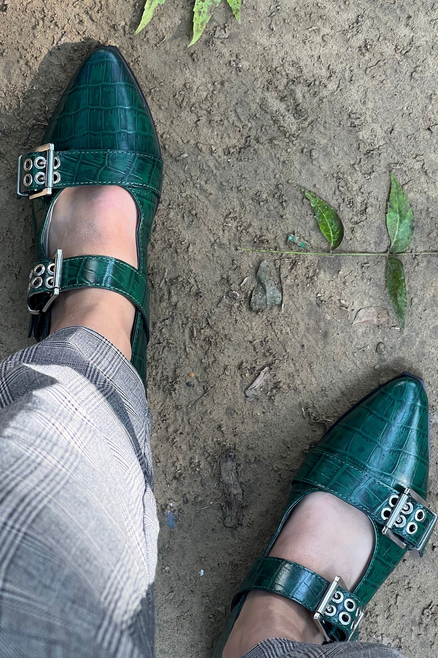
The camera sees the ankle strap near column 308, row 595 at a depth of 0.44 metres.
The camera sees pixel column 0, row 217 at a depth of 0.50 metres.
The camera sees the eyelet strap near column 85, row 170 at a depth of 0.47 metres.
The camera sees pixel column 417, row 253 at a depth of 0.48 metres.
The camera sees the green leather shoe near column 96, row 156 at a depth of 0.47 metres.
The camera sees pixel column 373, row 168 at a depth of 0.48 metres.
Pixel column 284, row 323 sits 0.48 metres from the camera.
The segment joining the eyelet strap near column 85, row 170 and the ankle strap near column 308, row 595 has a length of 0.32 metres.
